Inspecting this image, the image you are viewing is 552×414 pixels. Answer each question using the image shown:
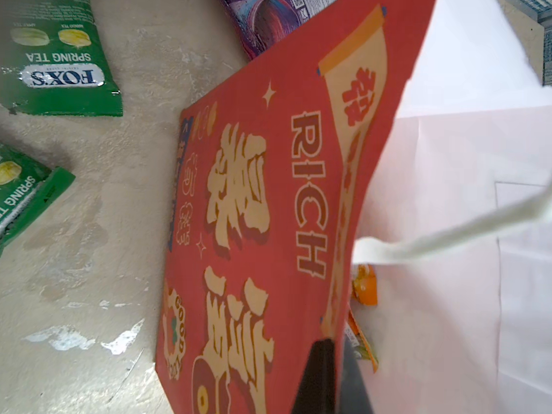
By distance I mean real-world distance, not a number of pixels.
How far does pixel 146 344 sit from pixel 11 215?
138 millimetres

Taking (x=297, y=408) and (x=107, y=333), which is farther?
(x=107, y=333)

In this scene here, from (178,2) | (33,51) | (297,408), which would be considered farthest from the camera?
(178,2)

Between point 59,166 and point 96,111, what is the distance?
46 millimetres

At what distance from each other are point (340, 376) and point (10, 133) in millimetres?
282

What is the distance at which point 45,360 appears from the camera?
0.29 meters

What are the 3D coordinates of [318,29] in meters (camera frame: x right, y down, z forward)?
(0.015, -0.058, 0.110)

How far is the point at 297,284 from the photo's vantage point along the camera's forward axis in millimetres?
106

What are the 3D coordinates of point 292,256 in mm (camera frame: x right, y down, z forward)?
(6, 15, 111)

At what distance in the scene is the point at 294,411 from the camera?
7.2 cm

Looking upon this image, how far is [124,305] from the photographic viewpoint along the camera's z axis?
0.30 meters

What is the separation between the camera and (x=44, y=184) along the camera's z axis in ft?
0.83

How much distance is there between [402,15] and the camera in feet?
0.24

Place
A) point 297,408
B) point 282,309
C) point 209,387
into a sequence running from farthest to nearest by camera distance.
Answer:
point 209,387
point 282,309
point 297,408

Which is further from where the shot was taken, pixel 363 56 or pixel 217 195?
pixel 217 195

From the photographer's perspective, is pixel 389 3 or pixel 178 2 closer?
pixel 389 3

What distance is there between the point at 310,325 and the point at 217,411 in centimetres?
8.7

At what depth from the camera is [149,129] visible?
29.7 cm

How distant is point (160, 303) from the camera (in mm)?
315

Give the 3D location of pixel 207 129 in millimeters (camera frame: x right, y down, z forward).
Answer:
(-43, -48, 223)

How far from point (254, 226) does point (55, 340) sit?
0.747 ft

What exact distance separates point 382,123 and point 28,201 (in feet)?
0.84

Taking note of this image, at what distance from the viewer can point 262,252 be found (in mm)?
131
